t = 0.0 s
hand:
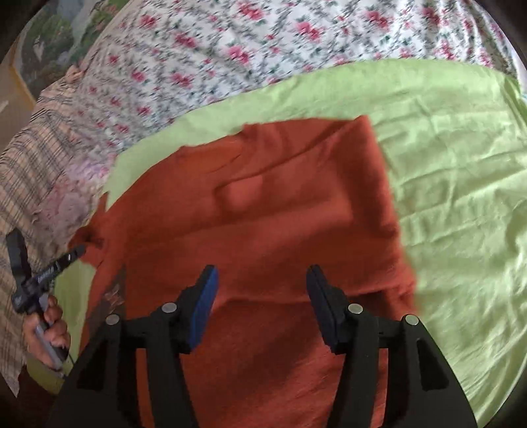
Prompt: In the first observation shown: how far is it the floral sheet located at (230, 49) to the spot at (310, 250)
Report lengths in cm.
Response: 39.0

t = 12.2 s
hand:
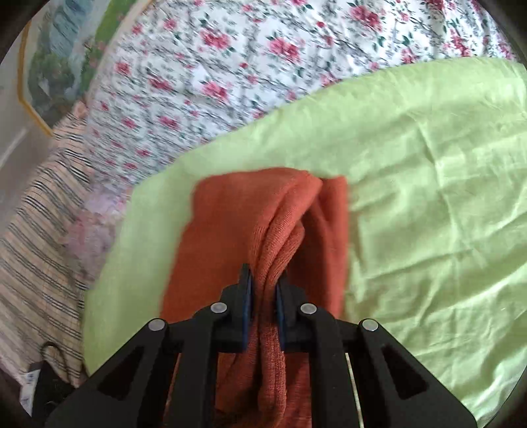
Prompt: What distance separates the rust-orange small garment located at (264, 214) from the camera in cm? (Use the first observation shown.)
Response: 21.4

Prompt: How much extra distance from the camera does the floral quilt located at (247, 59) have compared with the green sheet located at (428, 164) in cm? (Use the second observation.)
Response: 11.7

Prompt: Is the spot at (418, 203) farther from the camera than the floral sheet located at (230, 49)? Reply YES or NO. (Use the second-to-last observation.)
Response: NO.

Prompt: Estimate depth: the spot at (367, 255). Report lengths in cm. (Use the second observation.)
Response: 14.8

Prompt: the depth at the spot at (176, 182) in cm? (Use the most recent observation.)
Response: 43.4

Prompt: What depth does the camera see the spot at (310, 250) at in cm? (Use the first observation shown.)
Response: 16.3

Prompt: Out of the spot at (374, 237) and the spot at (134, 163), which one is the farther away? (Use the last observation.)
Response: spot at (134, 163)

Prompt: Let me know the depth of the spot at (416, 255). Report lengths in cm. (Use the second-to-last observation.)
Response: 12.5

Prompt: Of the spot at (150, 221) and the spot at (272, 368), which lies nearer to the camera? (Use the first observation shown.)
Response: spot at (272, 368)

